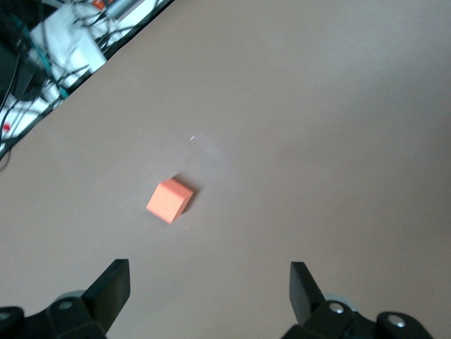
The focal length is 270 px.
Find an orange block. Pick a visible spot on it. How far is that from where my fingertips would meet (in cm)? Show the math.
Where the fingertips would meet: at (210, 275), depth ≈ 16.4 cm
Orange block: at (170, 199), depth ≈ 53.8 cm
Forward = object depth - fingertip depth = 53.8 - 16.4 = 37.4 cm
Right of the fingertips ≈ -10.3 cm
Down from the fingertips ≈ -0.9 cm
Total distance = √(forward² + right² + down²) = √(37.4² + (-10.3)² + (-0.9)²) = 38.8 cm
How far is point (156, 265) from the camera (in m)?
0.634
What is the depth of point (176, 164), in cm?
59.2
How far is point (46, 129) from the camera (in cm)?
62.6
